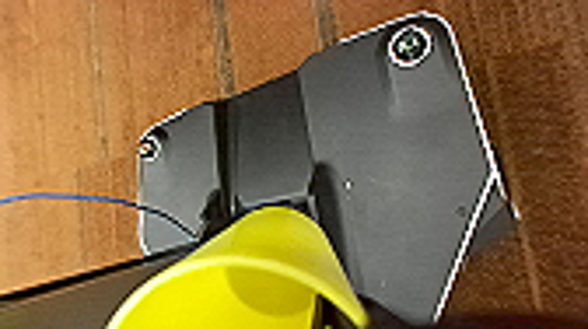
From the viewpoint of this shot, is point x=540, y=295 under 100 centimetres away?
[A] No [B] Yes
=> [B]
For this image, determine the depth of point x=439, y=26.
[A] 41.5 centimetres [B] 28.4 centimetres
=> [A]
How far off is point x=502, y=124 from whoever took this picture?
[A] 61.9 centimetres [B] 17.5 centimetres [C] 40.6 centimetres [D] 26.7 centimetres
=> [A]
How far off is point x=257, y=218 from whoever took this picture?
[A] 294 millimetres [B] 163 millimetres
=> [B]
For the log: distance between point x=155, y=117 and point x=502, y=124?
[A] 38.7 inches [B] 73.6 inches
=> [A]
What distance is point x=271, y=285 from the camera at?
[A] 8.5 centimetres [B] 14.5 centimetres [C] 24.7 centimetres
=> [B]
